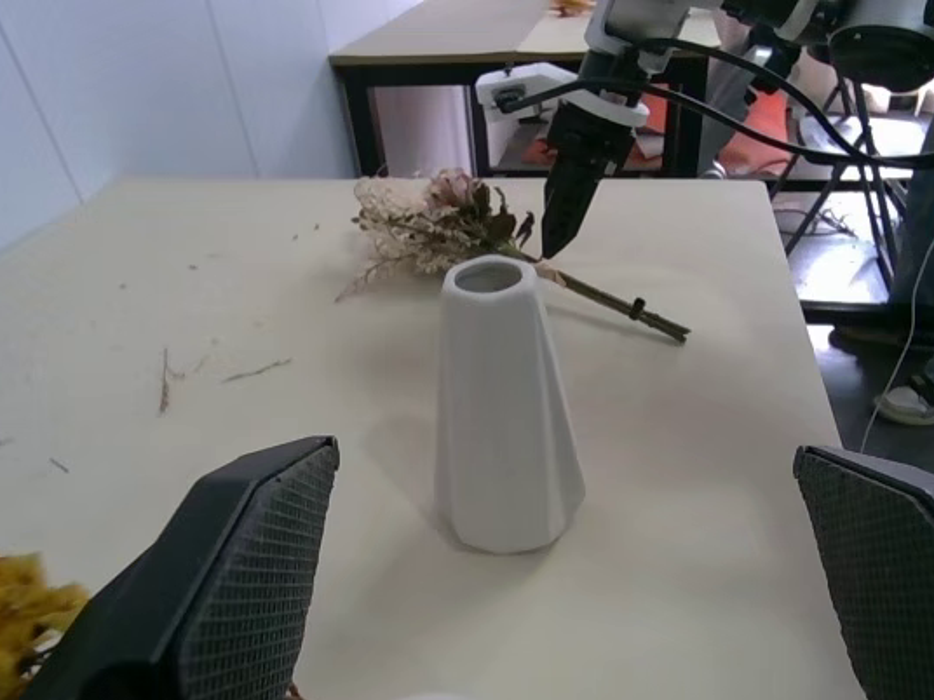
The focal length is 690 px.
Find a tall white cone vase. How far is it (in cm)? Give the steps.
Position in the image: (507, 465)
Edge pixels: (460, 265), (522, 551)
Size in the image = sqrt((522 - 460)^2 + (551 - 265)^2) = 293 px
True size: about 13.9 cm
Depth = focal length * true size / size in the image = 690 * 13.9 / 293 = 32.7 cm
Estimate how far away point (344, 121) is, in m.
1.270
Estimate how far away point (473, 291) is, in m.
0.279
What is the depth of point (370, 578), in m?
0.336
